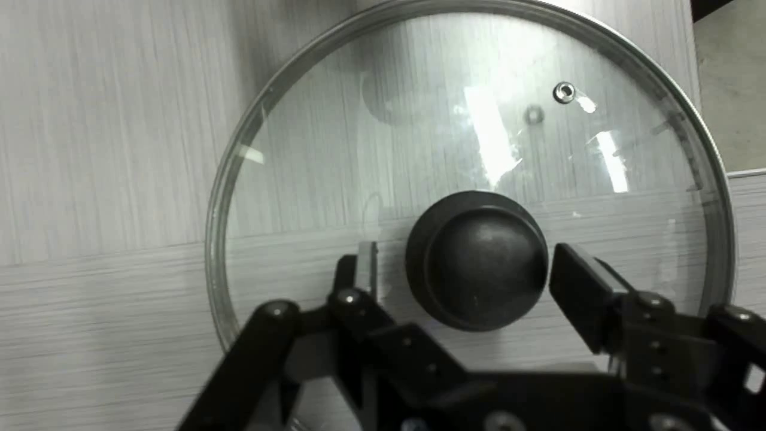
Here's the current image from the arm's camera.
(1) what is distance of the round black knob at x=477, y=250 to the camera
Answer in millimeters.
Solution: Maybe 166 mm.
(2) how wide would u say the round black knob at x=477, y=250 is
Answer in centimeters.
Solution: I'd estimate 5.5 cm.
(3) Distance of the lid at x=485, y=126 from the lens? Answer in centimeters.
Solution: I'd estimate 21.6 cm.
